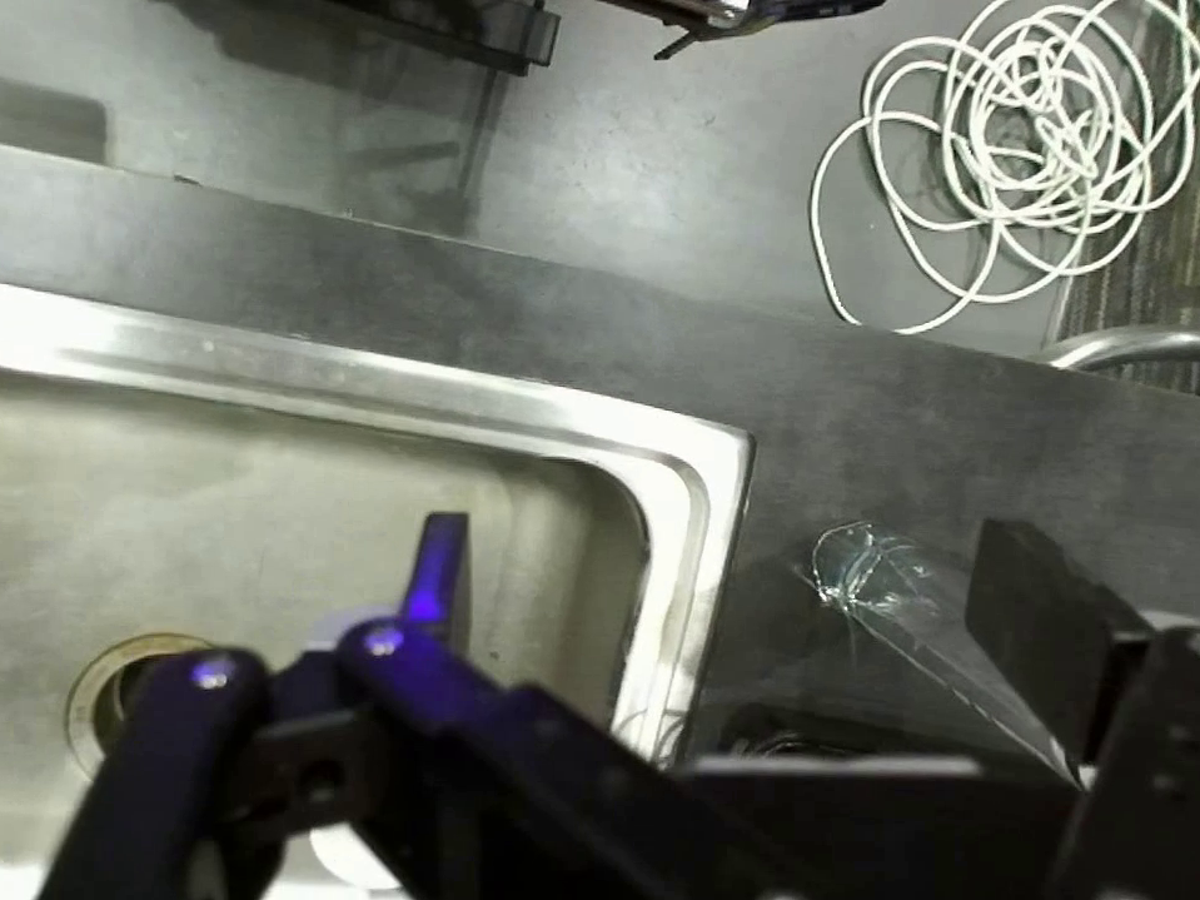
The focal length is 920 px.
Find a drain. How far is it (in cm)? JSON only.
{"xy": [106, 686], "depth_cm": 55.9}
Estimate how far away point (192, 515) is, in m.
0.543
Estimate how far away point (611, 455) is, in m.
0.444
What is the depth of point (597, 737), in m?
0.090
